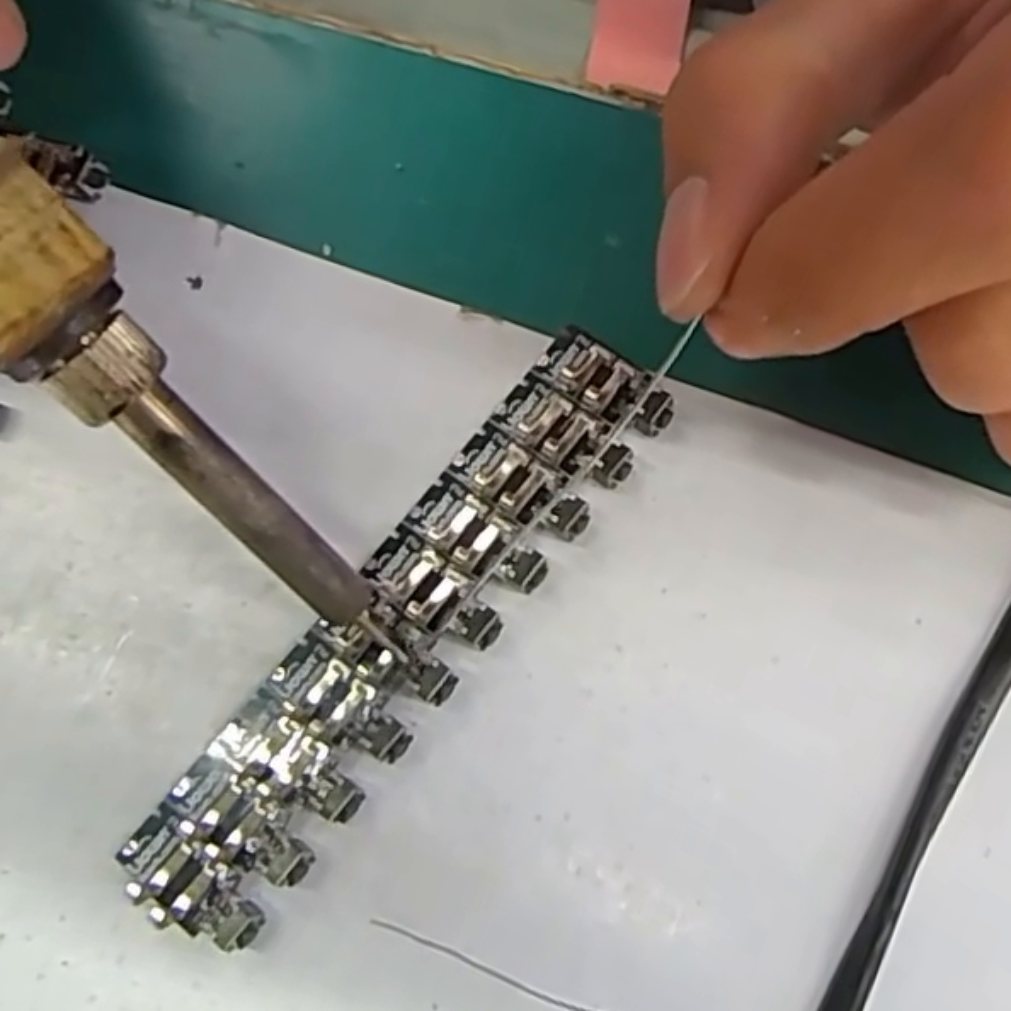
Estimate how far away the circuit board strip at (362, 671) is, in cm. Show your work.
Edges: (689, 332), (180, 928)
Real size ≈ 12.2 cm
Size in pixels = √((689 − 180)² + (928 − 332)²) = 784 px
Focal length ≈ 970 px
Distance = focal length × real size / size in pixels = 970 × 12.2 / 784 = 15.1 cm
